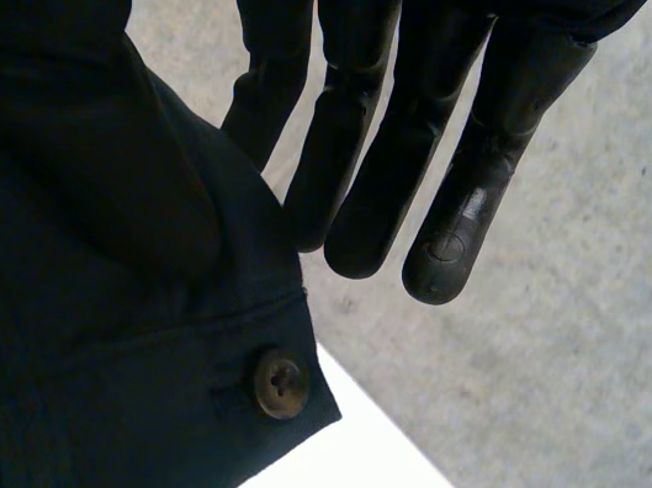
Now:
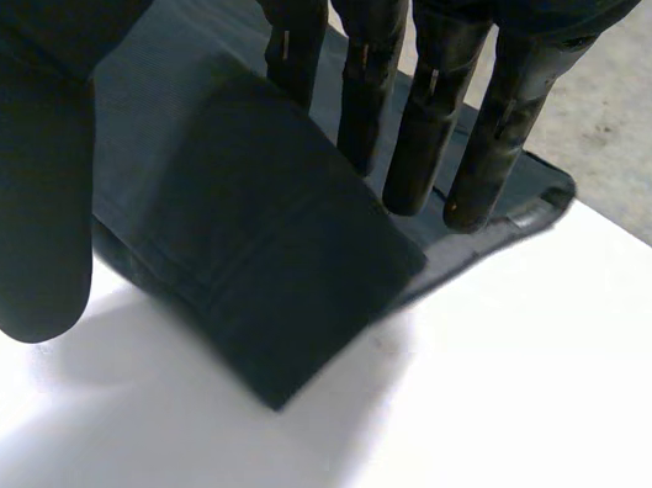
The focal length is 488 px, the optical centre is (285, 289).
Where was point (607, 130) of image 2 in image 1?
[350, 303]
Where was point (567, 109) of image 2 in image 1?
[326, 280]
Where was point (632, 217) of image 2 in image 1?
[361, 372]
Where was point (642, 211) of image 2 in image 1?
[367, 369]
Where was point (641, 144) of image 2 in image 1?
[370, 320]
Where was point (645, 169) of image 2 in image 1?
[371, 338]
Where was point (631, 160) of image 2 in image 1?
[363, 330]
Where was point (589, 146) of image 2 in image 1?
[338, 311]
